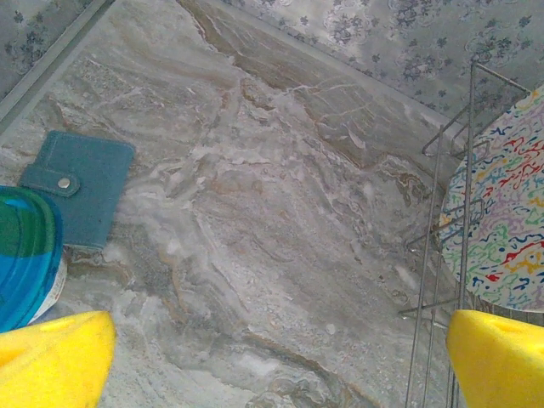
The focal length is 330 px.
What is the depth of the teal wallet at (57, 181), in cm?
27.9
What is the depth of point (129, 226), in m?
0.314
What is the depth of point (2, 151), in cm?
30.3
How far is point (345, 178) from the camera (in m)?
0.408
